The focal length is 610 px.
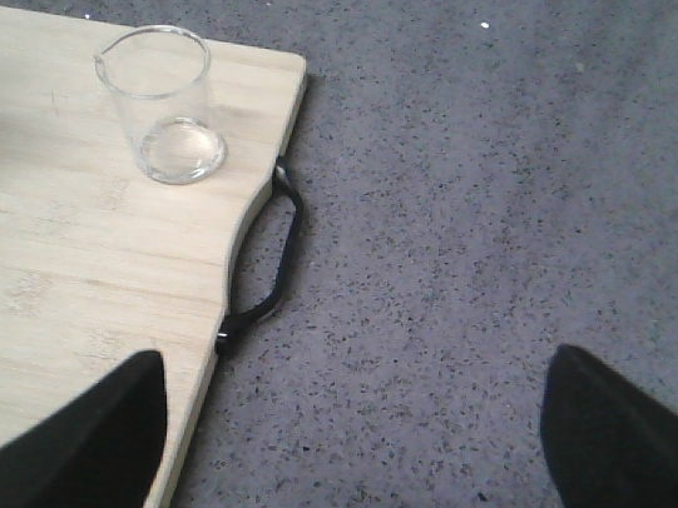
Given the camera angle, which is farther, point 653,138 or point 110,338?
point 653,138

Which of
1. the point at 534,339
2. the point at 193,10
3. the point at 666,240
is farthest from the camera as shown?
the point at 193,10

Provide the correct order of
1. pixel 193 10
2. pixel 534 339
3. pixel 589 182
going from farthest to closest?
pixel 193 10, pixel 589 182, pixel 534 339

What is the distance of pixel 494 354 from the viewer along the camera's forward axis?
0.925ft

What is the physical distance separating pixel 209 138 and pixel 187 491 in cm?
16.1

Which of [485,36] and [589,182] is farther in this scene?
[485,36]

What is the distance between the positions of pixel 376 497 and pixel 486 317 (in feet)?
0.321

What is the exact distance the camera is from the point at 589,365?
0.103m

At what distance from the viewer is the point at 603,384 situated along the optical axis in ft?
0.314

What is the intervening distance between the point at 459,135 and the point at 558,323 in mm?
130

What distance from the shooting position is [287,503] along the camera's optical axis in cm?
24.2

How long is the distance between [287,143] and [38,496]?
0.295 meters

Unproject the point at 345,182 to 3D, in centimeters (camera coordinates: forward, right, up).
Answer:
(33.7, 0.3, 4.0)

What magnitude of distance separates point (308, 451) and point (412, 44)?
0.920 feet

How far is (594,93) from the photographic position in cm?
39.3

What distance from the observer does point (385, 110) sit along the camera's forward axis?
0.372 metres

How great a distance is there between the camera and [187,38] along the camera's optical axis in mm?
284

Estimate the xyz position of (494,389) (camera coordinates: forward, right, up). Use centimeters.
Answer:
(27.3, 6.9, -6.0)

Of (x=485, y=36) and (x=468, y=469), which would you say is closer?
(x=468, y=469)

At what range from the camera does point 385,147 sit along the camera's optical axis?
35.4 centimetres

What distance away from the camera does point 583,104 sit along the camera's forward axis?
38.5 centimetres

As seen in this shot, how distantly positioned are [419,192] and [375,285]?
0.067 m

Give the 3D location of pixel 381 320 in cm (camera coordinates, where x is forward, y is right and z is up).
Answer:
(28.9, 2.0, -3.1)
